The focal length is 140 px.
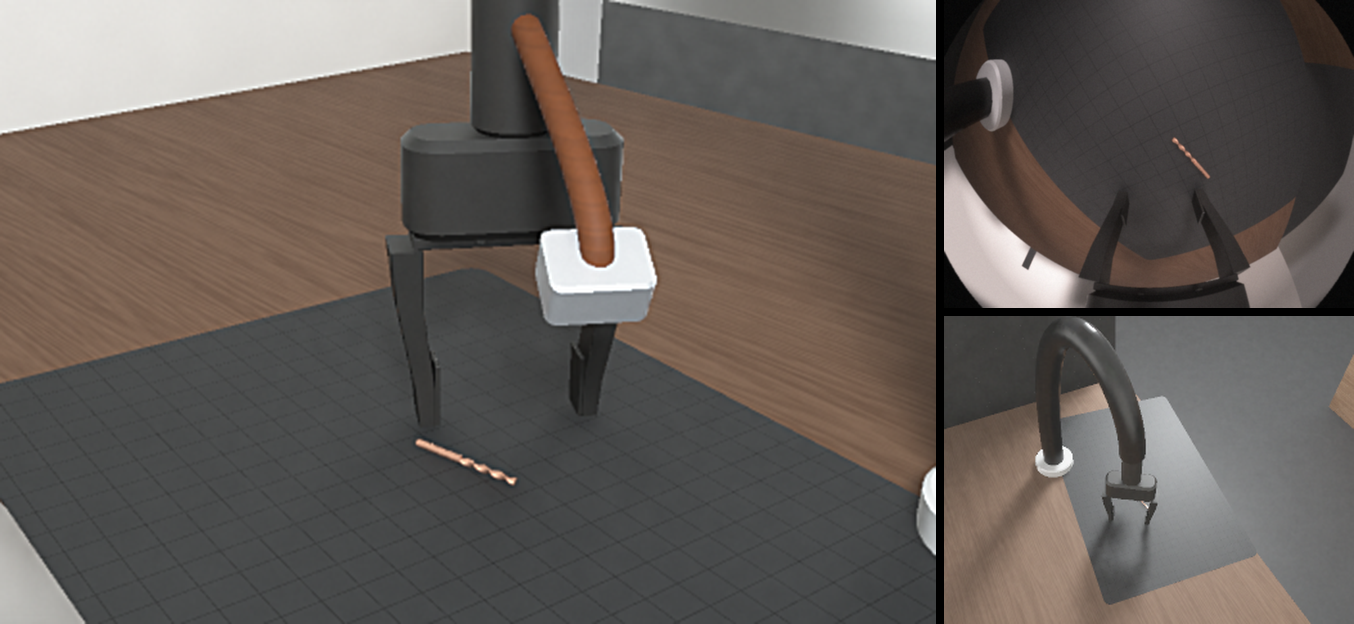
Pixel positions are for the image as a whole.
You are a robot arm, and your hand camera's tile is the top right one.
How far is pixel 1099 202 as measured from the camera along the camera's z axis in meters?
0.158

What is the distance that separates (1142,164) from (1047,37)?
0.515 feet

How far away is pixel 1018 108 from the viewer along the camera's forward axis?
102 millimetres

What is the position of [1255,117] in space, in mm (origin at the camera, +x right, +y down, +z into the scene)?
(102, -36, 106)

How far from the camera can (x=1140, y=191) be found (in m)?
0.147

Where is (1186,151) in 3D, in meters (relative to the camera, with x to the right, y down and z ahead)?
(0.033, -0.002, 0.122)

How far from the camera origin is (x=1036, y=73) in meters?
0.088

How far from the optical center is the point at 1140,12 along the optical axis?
2.75 inches

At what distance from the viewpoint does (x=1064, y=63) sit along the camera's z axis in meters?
0.087

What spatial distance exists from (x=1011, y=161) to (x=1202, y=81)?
9.98 inches

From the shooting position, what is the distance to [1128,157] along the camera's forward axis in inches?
5.04

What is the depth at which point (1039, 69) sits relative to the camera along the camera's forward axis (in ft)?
0.285

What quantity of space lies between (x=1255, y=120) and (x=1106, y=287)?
0.600 ft

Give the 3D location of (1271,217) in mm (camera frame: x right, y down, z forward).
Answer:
(250, 129, 189)

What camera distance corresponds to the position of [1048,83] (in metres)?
0.094

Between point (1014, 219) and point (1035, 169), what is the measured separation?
0.280m

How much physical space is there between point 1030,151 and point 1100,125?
0.105 meters
